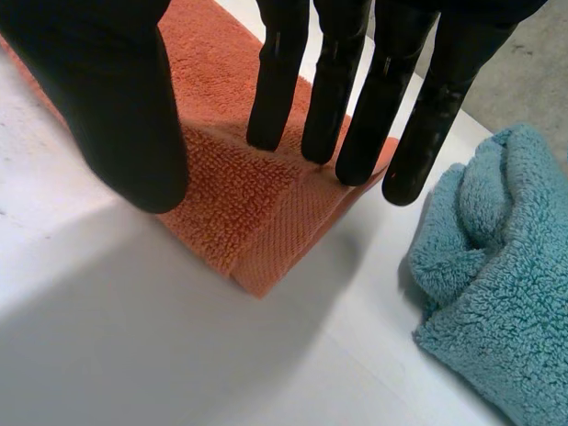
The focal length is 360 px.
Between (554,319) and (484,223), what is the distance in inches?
2.10

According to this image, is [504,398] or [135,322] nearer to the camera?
[135,322]

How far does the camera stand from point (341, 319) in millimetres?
152

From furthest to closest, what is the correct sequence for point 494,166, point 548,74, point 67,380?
point 548,74 > point 494,166 > point 67,380

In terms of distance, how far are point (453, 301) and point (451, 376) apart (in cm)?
3.4

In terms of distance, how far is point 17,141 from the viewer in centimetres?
13.2

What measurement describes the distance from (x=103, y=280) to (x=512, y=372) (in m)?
0.155

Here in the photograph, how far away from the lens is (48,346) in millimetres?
100

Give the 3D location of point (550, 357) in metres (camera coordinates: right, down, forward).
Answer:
(0.101, 0.055, 0.136)

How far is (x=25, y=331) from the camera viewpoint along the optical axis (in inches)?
3.92

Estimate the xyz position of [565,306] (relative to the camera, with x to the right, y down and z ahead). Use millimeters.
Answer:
(107, 35, 136)

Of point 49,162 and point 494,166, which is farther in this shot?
point 494,166

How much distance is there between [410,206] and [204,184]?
0.163 meters

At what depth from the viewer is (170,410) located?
0.104 meters

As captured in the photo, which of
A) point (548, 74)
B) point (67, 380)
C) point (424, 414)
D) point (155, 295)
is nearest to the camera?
point (67, 380)

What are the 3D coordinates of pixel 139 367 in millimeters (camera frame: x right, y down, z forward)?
(-43, 46, 107)

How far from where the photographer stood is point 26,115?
5.53 inches

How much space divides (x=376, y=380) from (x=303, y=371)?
0.107ft

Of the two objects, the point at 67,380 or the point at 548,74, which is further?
the point at 548,74

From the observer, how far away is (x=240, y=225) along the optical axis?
0.419ft

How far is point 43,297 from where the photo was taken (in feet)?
0.348

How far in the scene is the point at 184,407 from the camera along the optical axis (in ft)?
0.350
